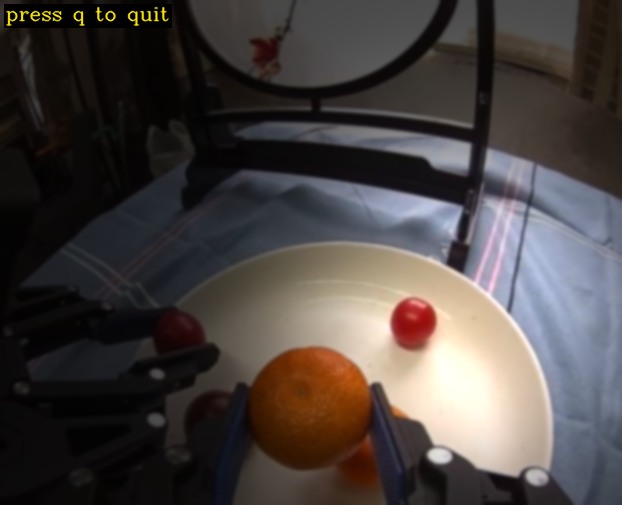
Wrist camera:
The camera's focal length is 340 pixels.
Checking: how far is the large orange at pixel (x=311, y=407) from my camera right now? 3.7 in.
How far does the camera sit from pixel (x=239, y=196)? 16.1 in.
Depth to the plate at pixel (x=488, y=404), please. 6.4 in.
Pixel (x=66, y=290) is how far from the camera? 6.0 in.
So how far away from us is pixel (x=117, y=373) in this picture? 8.7 in.
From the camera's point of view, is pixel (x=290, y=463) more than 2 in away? Yes.
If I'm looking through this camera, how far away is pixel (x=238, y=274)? 9.9 in.
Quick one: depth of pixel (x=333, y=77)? 12.1 in.
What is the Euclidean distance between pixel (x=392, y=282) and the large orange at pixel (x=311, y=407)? 6.3 in.
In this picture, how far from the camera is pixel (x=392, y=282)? 9.5 in.
